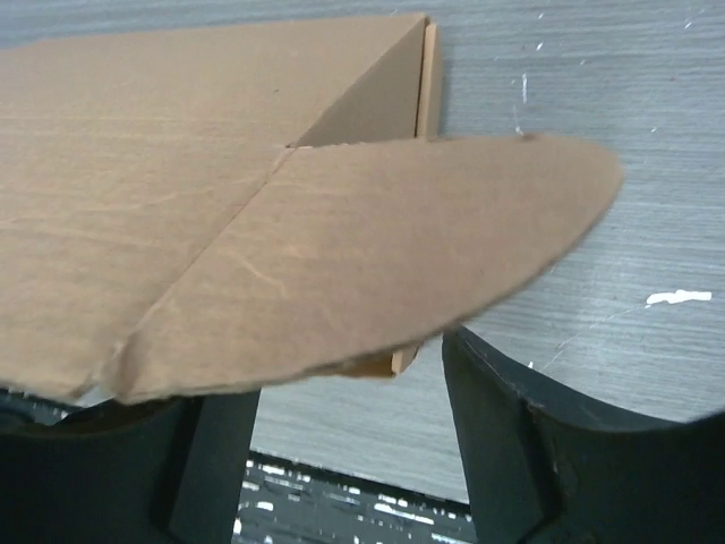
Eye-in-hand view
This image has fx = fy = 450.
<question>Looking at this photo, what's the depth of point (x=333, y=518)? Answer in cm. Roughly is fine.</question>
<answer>It's roughly 32 centimeters from the lens.</answer>
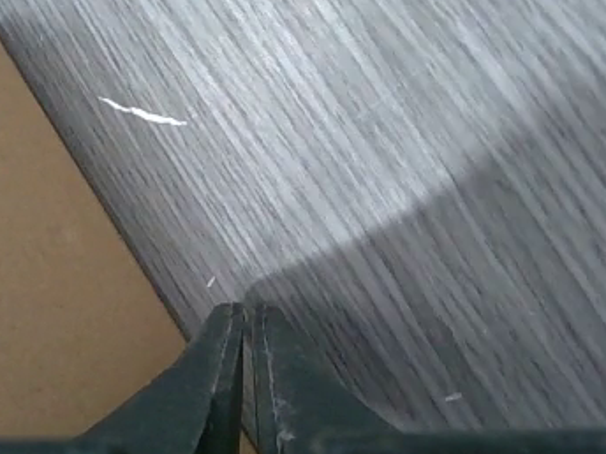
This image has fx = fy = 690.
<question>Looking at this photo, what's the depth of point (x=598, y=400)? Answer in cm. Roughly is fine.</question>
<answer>It's roughly 12 centimeters from the lens.</answer>
